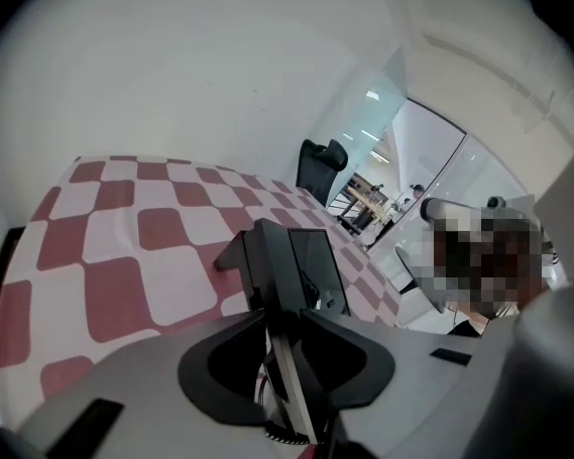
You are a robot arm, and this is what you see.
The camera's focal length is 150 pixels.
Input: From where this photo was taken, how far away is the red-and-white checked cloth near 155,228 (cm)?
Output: approximately 17.2 centimetres
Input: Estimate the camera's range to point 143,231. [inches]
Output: approximately 6.2 inches
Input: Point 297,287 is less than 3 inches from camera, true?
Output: no
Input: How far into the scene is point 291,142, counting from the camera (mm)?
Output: approximately 1184 millimetres
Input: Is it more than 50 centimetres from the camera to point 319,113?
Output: yes
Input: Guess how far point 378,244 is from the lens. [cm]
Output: approximately 199.6 centimetres
